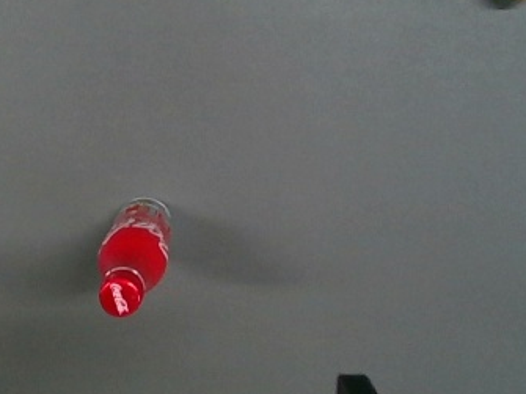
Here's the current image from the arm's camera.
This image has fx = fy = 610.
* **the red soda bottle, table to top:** 181 mm
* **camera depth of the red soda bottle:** 422 mm
